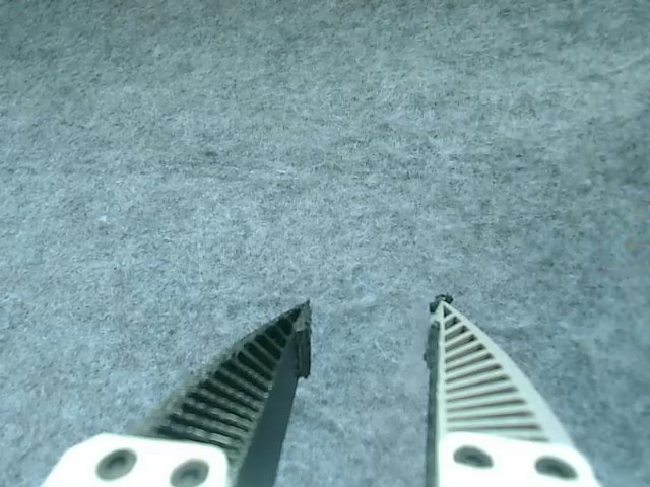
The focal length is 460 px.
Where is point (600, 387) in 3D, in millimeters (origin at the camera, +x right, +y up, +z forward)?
(87, -46, 144)

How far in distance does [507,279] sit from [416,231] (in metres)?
0.04

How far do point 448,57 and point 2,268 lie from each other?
0.763 ft

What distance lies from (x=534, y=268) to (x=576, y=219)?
0.081ft

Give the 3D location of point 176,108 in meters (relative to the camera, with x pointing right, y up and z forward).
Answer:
(-0.077, 0.070, 0.239)

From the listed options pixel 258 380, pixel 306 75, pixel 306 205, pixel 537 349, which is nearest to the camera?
pixel 258 380

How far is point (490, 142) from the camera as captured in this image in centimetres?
19.0

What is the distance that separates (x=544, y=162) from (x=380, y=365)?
0.10 metres

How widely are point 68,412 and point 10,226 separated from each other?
105 millimetres

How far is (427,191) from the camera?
18.6 cm

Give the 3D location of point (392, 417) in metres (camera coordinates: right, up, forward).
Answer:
(0.023, -0.059, 0.154)

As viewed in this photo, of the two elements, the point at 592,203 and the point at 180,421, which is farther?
the point at 592,203

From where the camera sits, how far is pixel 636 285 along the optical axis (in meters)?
0.15

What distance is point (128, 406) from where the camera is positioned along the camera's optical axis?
0.577 feet

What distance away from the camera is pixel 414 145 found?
19.7 centimetres

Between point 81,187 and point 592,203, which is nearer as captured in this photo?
point 592,203

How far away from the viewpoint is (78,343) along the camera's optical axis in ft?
0.63

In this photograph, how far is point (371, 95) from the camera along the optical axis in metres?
0.21

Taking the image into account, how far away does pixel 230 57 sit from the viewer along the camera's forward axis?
247 mm

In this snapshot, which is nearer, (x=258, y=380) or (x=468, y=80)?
(x=258, y=380)

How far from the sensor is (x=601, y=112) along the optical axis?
185 mm

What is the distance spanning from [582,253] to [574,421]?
0.188 feet

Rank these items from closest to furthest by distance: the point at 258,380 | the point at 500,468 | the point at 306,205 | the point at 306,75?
1. the point at 500,468
2. the point at 258,380
3. the point at 306,205
4. the point at 306,75
